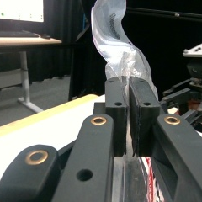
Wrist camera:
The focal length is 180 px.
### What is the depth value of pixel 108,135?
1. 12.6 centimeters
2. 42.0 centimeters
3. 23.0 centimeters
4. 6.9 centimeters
4

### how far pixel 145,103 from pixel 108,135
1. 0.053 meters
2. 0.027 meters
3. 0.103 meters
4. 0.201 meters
2

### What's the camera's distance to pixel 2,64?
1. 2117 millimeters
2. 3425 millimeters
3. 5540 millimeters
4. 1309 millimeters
1

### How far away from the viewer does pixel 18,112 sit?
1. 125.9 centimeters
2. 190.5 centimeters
2

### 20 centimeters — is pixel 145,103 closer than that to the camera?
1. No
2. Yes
2

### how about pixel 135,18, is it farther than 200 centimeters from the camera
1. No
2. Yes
1

